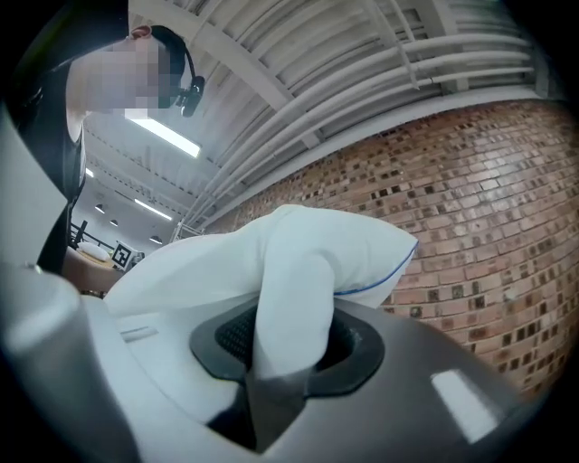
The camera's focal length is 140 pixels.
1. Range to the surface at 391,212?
~60.8 cm
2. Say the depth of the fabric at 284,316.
~6.7 cm
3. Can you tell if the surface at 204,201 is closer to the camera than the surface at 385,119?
no
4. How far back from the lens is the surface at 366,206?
~71.5 cm
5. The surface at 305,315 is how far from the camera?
~6.6 cm
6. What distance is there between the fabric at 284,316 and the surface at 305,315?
~1.1 cm
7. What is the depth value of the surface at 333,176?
~98.9 cm
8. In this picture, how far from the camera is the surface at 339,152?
~105.6 cm
